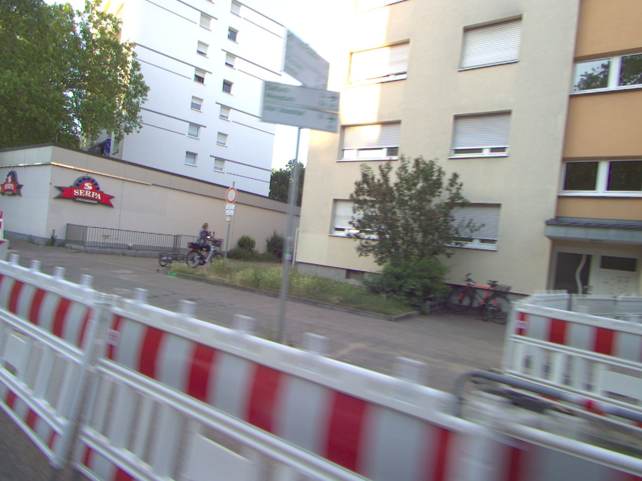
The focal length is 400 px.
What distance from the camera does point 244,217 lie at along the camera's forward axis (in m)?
27.5

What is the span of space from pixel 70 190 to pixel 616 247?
68.5ft

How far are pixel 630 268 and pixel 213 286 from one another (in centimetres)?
1152

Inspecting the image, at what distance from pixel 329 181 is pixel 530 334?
11.7 meters

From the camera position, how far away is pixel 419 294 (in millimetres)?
10186

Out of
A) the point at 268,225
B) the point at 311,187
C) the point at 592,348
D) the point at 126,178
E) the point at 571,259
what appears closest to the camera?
the point at 592,348

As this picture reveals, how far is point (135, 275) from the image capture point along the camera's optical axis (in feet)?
38.9

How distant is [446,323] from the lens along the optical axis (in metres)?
9.66

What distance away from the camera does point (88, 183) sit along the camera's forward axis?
18.5 m

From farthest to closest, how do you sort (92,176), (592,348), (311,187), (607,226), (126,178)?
(126,178), (92,176), (311,187), (607,226), (592,348)

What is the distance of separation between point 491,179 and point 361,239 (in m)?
4.31

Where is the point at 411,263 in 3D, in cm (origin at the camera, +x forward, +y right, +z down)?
(1119, 253, 63)

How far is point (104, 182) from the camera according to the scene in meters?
19.3

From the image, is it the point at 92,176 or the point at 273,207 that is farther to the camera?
the point at 273,207

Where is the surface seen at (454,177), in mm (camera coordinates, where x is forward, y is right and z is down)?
(11345, 3755, -1703)

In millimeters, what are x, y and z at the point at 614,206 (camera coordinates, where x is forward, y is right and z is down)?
(10929, 7892, -884)

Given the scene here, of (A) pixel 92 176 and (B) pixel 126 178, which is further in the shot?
(B) pixel 126 178

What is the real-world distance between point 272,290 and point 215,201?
15.8 metres

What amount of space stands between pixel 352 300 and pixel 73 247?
14.6 m

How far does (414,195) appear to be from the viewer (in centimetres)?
1223

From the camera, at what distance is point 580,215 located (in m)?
11.3

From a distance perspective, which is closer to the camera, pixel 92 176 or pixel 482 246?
pixel 482 246

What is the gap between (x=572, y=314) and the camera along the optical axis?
25.9 feet
